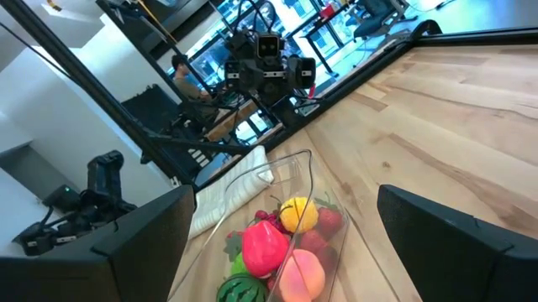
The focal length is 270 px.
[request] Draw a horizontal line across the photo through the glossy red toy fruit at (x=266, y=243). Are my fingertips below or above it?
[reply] In the photo, the fingertips are above the glossy red toy fruit at (x=266, y=243).
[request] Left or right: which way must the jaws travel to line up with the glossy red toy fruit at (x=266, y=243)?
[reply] I'd say left.
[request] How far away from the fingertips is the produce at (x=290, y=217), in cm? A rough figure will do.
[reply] Looks like 24 cm.
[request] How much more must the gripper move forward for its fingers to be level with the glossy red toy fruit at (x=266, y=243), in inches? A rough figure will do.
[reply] 6 in more.
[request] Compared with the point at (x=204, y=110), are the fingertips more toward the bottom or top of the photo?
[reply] The fingertips are closer to the bottom edge than the point at (x=204, y=110).
